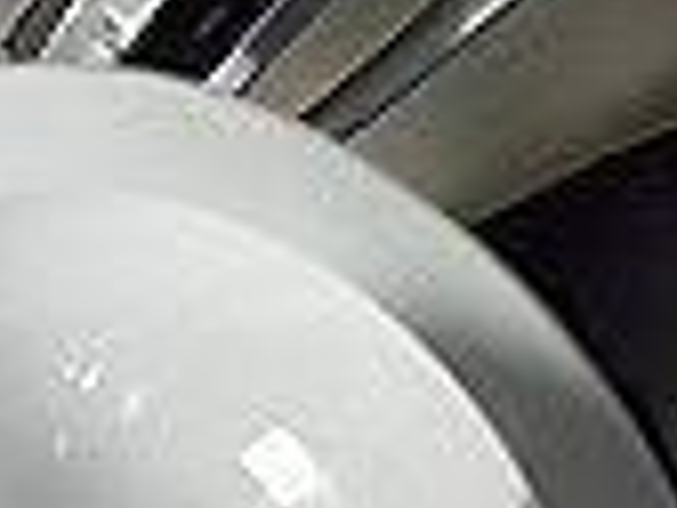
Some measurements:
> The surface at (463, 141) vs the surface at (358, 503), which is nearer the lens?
the surface at (358, 503)
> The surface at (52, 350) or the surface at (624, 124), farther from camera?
the surface at (624, 124)
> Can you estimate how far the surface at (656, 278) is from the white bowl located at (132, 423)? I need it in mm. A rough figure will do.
454 millimetres
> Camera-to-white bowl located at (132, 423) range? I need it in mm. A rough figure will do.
184 millimetres
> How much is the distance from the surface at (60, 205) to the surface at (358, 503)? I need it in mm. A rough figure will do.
88 millimetres
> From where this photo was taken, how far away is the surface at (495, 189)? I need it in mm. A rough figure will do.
920 millimetres
